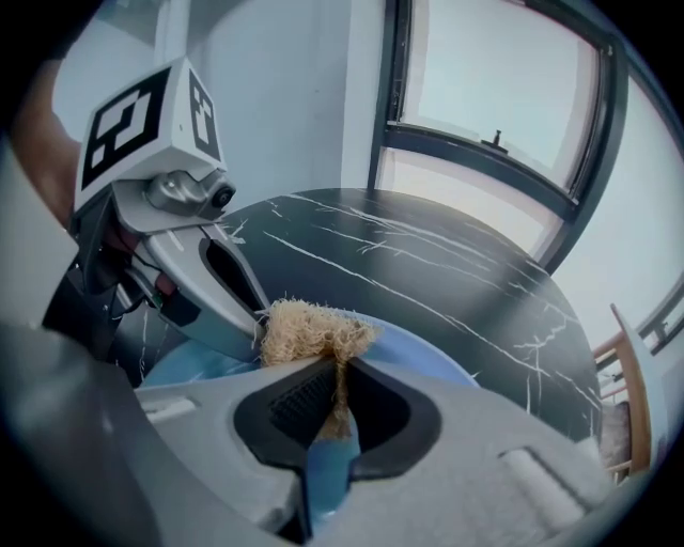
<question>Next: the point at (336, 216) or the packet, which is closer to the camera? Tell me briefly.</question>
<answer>I don't see a packet.</answer>
<question>In three-dimensional space, how far apart are the point at (295, 145) and the point at (351, 178) (mm)? Tell me briefly.</question>
<answer>It comes to 207mm.</answer>
<question>Give me the depth of the sponge. Answer in mm. Tell me briefly.</question>
<answer>About 106mm.</answer>
